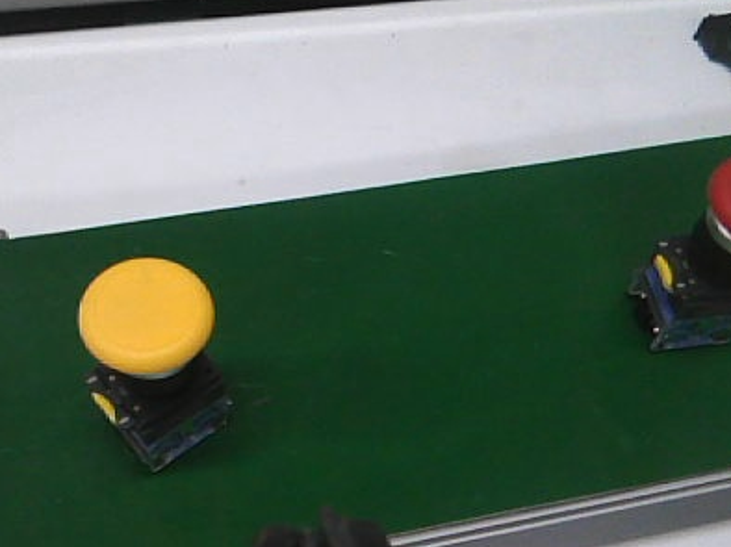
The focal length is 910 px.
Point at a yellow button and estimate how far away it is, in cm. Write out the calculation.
Pixel: (145, 319)
Endpoints: (78, 317), (212, 317)
Size in pixels = 212 - 78 = 134 px
Actual size ≈ 3.8 cm
Depth = focal length * actual size / size in pixels = 910 * 3.8 / 134 = 25.8 cm
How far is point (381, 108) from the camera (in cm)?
49.1
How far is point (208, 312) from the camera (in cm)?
26.7
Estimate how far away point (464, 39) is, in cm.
52.0
